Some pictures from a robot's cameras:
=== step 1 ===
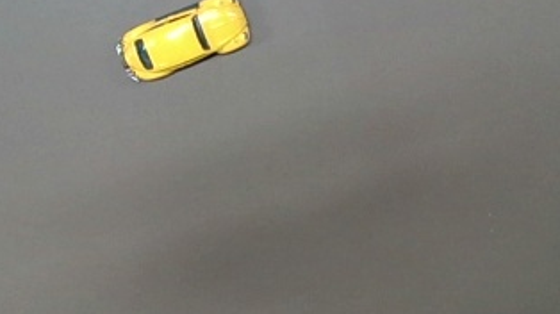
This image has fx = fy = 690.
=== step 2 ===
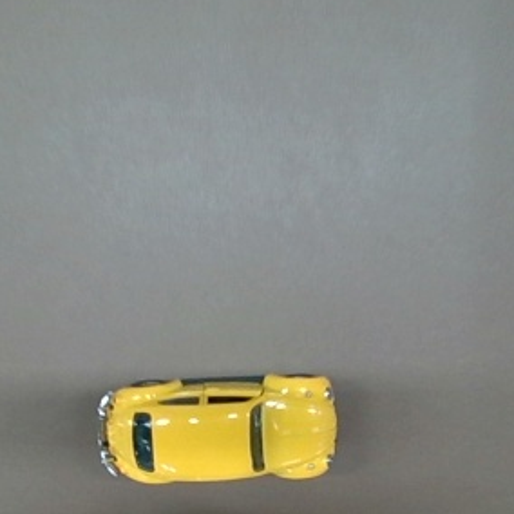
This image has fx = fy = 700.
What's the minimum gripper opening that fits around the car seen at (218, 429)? 4.4 centimeters.
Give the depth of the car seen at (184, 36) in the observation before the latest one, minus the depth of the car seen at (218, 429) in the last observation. 25.9 centimeters.
